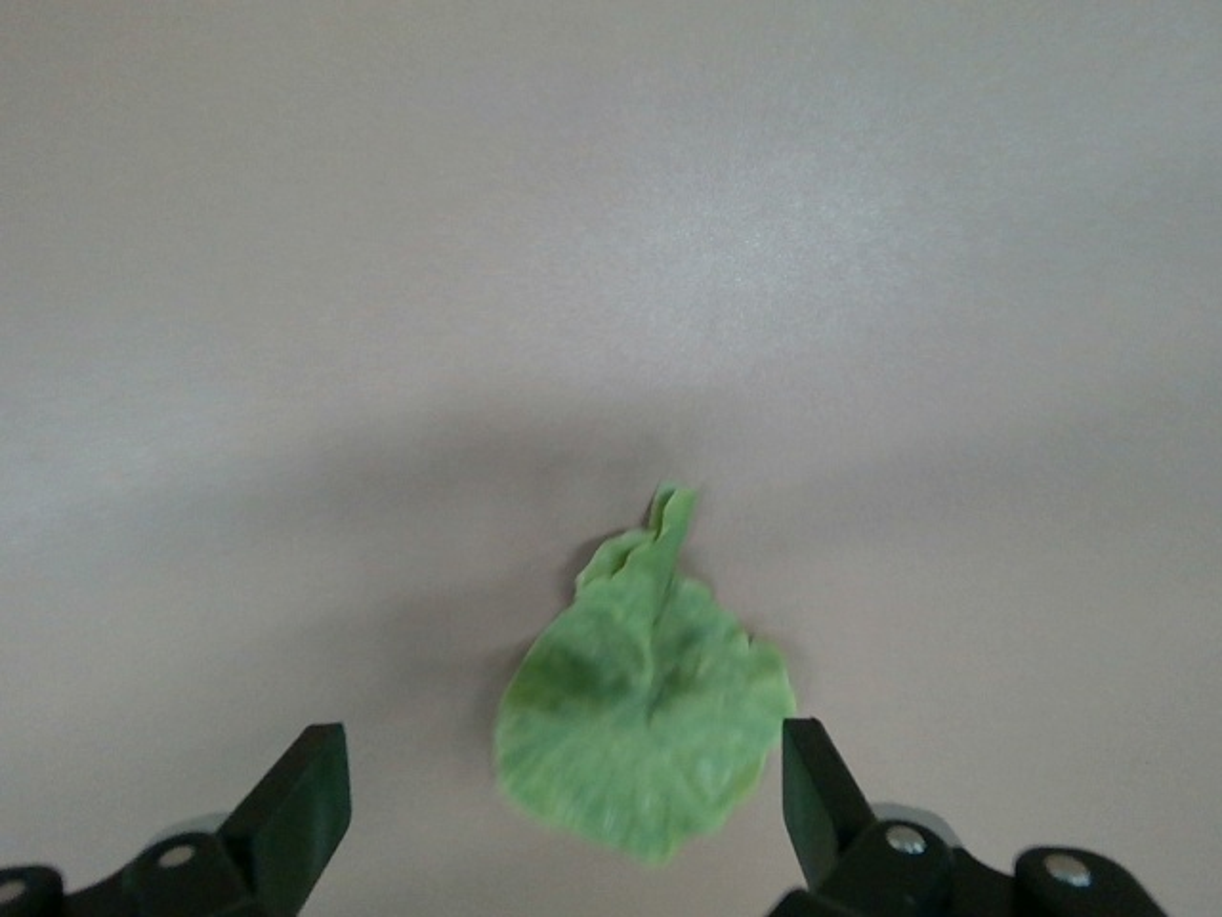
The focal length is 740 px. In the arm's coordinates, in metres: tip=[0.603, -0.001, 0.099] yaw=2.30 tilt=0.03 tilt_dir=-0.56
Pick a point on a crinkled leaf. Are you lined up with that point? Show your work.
Crinkled leaf: at (642, 707)
Spot straight below the gripper: (592, 581)
Gap right in the image ≈ 0.019 m
Gap up in the image ≈ -0.052 m
Image right, in the arm's axes = (cos(yaw), sin(yaw)) = (cos(2.30), sin(2.30)) = (-0.666, 0.746)
Image up, in the arm's axes = (-sin(yaw), cos(yaw)) = (-0.746, -0.666)
Move = gap right * image right + gap up * image up = 0.019 * (-0.666, 0.746) + (-0.052) * (-0.746, -0.666) = (0.026, 0.049) m
Goal = tip + move = (0.603, -0.001) + (0.026, 0.049) = (0.629, 0.048) m
Length of the move = sqrt(0.026^2 + 0.049^2) = 0.055 m
Lined up (within 0.02 m)? 0.055 >= 0.02, so no
